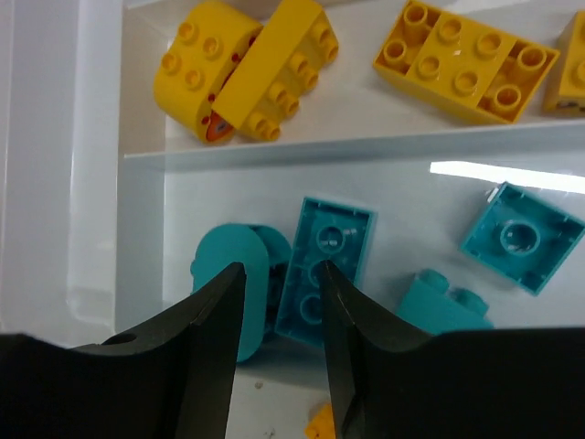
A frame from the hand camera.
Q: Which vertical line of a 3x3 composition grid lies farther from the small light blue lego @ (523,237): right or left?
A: left
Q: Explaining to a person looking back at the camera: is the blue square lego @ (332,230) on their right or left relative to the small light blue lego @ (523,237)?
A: right
